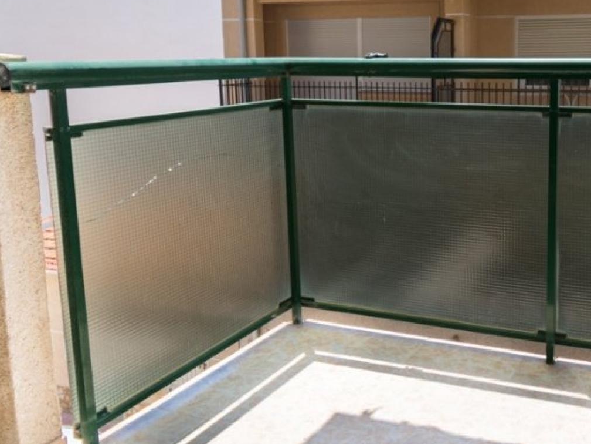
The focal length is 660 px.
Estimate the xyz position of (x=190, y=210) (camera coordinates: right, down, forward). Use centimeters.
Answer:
(-43, -7, 310)

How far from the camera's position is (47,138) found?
8.28 ft

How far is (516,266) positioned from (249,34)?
1224 cm

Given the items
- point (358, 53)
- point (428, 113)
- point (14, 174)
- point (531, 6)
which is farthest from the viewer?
point (358, 53)

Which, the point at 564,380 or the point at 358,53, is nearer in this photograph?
the point at 564,380

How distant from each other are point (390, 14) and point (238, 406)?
449 inches

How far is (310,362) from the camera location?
3466 mm

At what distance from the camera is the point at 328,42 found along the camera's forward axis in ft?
46.3

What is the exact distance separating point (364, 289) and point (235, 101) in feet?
37.2

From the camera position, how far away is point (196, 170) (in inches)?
122

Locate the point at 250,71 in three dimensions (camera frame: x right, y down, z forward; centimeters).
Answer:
(-19, -73, 323)

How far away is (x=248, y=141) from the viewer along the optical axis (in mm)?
3393

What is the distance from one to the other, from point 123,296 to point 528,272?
69.7 inches

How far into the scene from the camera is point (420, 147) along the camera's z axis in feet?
10.6

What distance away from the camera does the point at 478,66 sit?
9.39ft

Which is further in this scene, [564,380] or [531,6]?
[531,6]

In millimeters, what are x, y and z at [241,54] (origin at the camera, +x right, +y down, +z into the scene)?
(-1038, -3584, 14369)

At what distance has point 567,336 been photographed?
9.94 ft

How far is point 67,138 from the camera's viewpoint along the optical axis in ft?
8.33

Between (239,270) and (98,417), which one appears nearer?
(98,417)

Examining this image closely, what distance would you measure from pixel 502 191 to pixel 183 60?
1536mm

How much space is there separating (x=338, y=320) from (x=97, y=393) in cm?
183

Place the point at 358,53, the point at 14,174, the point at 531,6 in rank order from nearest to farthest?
the point at 14,174 → the point at 531,6 → the point at 358,53
